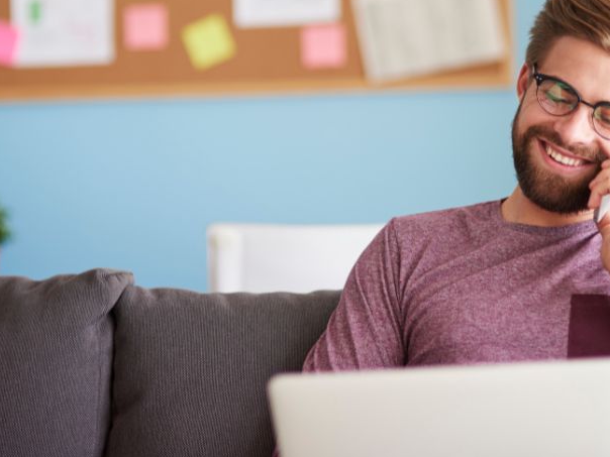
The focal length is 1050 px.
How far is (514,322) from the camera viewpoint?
1449mm

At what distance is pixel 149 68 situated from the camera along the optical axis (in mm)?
3246

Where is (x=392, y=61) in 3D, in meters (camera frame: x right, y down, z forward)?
(0.26, -0.50, 3.10)

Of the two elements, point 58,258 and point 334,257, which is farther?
point 58,258

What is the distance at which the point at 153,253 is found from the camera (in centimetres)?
327

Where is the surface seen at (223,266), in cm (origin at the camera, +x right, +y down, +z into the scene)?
(-17, 8, 217)

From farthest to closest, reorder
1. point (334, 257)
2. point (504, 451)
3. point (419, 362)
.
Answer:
point (334, 257), point (419, 362), point (504, 451)

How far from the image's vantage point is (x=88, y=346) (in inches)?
63.8

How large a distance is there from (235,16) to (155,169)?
53 centimetres

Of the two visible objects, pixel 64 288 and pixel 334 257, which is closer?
pixel 64 288

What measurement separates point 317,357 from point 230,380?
15 cm

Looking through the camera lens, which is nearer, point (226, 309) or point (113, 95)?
point (226, 309)

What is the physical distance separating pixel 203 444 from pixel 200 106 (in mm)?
1819

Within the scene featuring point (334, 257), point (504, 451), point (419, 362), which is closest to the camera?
point (504, 451)

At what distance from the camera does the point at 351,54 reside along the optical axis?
312 centimetres

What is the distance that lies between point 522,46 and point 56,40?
1.44m

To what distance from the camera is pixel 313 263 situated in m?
2.11

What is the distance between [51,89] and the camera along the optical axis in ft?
10.9

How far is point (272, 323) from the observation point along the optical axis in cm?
163

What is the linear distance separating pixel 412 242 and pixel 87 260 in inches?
75.2

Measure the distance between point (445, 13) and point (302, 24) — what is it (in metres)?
0.43

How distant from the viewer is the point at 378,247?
161 centimetres

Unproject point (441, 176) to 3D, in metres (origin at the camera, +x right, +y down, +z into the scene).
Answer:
(0.40, -0.15, 3.08)
